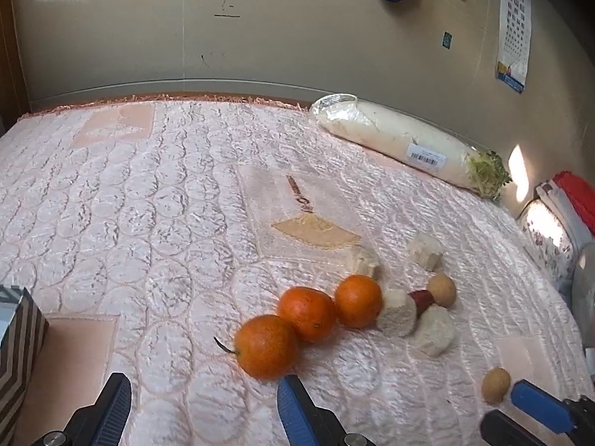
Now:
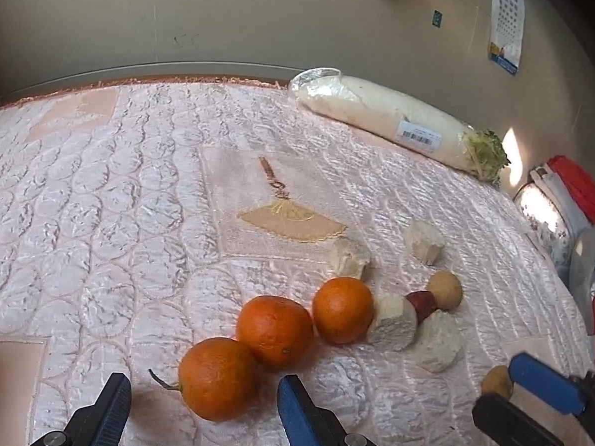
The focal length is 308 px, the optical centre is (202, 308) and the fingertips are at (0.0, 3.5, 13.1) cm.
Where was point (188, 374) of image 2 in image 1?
[245, 339]
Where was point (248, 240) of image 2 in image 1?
[281, 245]
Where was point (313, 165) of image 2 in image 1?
[332, 183]
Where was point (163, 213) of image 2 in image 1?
[209, 220]
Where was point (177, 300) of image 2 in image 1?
[226, 290]
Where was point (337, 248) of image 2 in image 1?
[352, 254]
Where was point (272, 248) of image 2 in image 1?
[300, 253]
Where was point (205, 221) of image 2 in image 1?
[245, 228]
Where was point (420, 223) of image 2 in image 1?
[423, 235]
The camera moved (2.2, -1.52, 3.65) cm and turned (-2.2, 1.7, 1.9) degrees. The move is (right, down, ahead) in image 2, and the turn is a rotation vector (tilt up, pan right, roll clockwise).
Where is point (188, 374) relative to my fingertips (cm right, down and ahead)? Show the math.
Same point in image 1: (245, 339)
Lens distortion: small
Corrected for the turn = (245, 339) rotated by (2.2, -1.7, -1.9) degrees = (236, 326)
Shift in x = 236 - 188 = 48 px
Pixels from centre = 236 - 202 = 34 px
Depth = (focal length * move right - pixels from centre * move ahead) / shift = (308 * 2.2 - 34 * 3.65) / 48 = (677.6 - 124.1) / 48 = 553.5 / 48 = 11.5 cm
Right of the camera = (x - centre x) * depth / focal length = (188 - 202) * 11.5 / 308 = -0.5 cm
Down from the camera = (y - centre y) * depth / focal length = (374 - 308) * 11.5 / 308 = 2.5 cm
Offset = (right, down, depth) - fingertips = (-0.5, 2.5, 11.5) - (0.0, 3.5, 13.1) = (-0.5, -1.0, -1.6) cm
Would closing now pinch that exact spot? maybe
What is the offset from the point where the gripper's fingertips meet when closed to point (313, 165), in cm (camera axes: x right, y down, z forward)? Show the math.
Same point in image 1: (332, 183)
Lens distortion: too large to triangulate
Estimated depth ~ 24.3 cm
Right of the camera ~ 9.9 cm
Down from the camera ~ -12.9 cm
Offset = (right, down, depth) - fingertips = (9.9, -12.9, 24.3) - (0.0, 3.5, 13.1) = (9.9, -16.4, 11.2) cm
Would closing now pinch that exact spot? no
